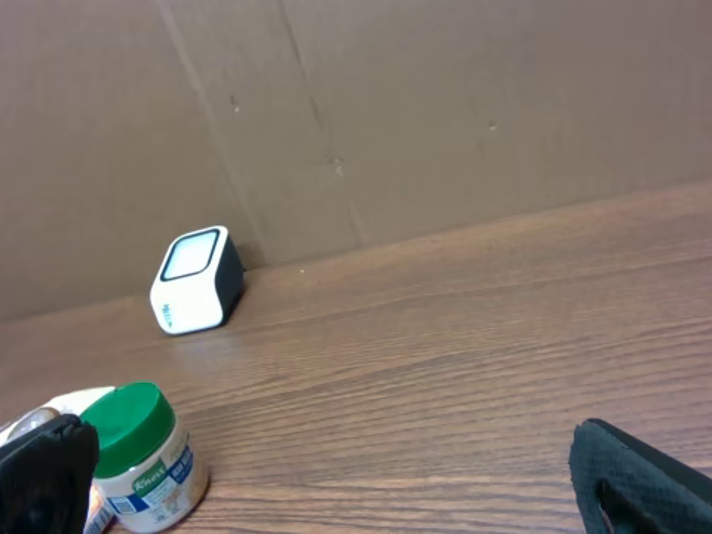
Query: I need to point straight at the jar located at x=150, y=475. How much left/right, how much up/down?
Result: That's 124 mm left and 179 mm down.
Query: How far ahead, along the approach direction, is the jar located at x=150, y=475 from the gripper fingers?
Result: About 150 mm, forward only.
